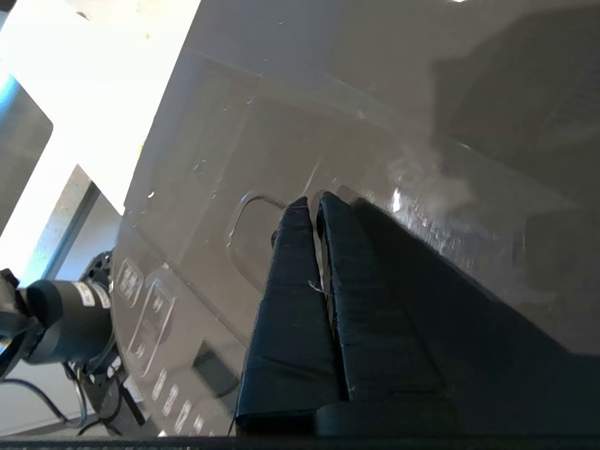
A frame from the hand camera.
**Question:** Would you say the spot at pixel x=354, y=153 or the spot at pixel x=170, y=100 is farther from the camera? Use a full sentence.
**Answer:** Seen from the camera, of the spot at pixel x=354, y=153 and the spot at pixel x=170, y=100 the further one is the spot at pixel x=170, y=100.

**Question:** the spot at pixel x=434, y=72 further from lens than the spot at pixel x=190, y=69
**Answer:** no

**Question:** Is the spot at pixel x=482, y=230 farther from the camera than the spot at pixel x=152, y=199, or is it the other way around? Use a full sentence.
**Answer:** Of the spot at pixel x=482, y=230 and the spot at pixel x=152, y=199, the one sitting further away is the spot at pixel x=152, y=199.

**Question:** What's the camera depth reading for the spot at pixel x=48, y=210? Use a full sentence.
**Answer:** The distance from the camera to the spot at pixel x=48, y=210 comes out to 0.632 m.

**Question:** What's the straight distance from the spot at pixel x=48, y=210 over to the spot at pixel x=482, y=230? Use a full sentence.
**Answer:** From the spot at pixel x=48, y=210 to the spot at pixel x=482, y=230 it is 0.690 m.

